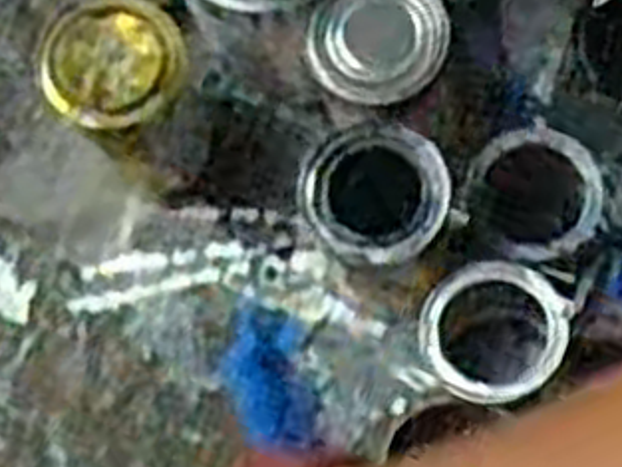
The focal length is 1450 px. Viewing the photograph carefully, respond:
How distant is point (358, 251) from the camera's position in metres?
0.74

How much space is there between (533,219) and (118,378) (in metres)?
0.26

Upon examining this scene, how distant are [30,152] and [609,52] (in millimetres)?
363

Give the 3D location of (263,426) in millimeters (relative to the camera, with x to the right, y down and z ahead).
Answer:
(-28, 113, 855)

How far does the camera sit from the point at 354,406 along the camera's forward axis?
850mm

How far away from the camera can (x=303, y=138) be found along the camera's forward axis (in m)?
0.89

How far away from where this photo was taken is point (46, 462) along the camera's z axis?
0.86m

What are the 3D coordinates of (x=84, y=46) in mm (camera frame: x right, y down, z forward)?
(-117, -97, 785)

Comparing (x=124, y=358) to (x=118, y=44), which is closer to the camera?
(x=118, y=44)

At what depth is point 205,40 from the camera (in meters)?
0.89

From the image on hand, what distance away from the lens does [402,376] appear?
849 millimetres

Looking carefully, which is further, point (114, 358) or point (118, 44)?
point (114, 358)

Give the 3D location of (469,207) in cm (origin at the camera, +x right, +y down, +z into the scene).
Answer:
(9.2, -1.5, 83.6)

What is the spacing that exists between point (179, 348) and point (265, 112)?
15.1cm

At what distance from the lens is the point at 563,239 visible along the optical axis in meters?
0.81

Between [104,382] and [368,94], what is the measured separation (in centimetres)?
24.3

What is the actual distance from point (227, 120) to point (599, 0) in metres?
0.24

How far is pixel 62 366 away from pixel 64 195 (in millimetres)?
106

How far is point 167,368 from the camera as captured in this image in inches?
34.01

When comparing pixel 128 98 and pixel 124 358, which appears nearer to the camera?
pixel 128 98

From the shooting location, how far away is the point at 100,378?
2.845 ft
